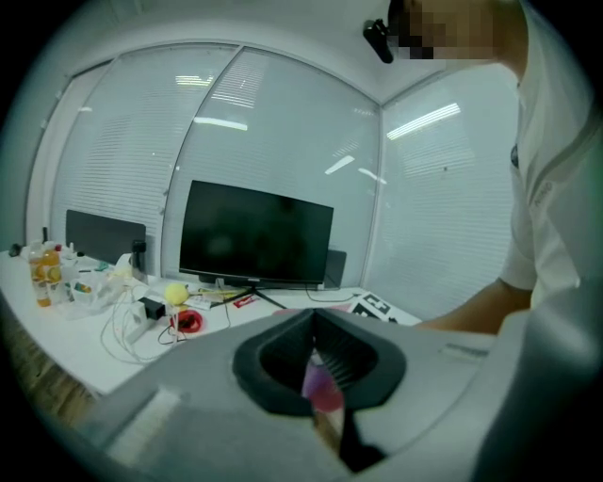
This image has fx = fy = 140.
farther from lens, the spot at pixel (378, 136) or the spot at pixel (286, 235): The spot at pixel (378, 136).
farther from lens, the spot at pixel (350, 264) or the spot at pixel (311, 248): The spot at pixel (350, 264).
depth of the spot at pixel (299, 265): 64 cm.
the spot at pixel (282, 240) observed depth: 61 cm.
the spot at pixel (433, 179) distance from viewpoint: 63 cm.
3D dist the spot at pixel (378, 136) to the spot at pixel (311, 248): 116 cm.
